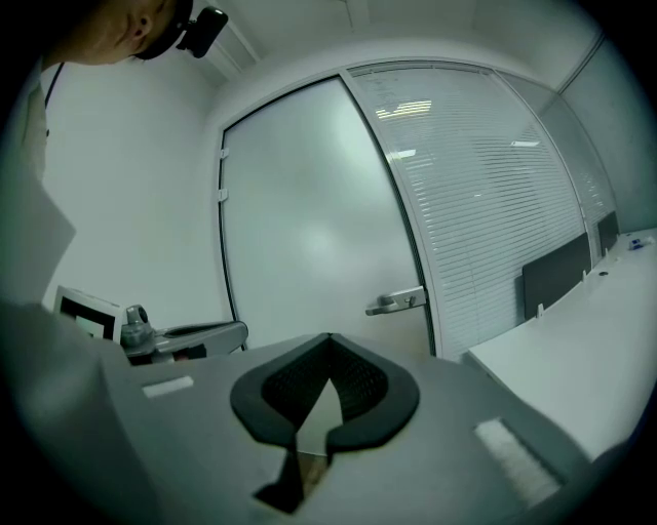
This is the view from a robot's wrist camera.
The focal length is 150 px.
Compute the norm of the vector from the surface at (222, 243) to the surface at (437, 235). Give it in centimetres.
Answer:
99.3
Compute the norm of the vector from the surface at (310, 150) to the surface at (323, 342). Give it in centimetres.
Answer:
78.9
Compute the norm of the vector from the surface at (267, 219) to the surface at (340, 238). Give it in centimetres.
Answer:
35.2
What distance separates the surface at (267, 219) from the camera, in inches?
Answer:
26.4
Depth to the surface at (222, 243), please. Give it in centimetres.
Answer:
72.6
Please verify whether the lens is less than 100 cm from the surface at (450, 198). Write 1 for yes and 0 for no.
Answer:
1
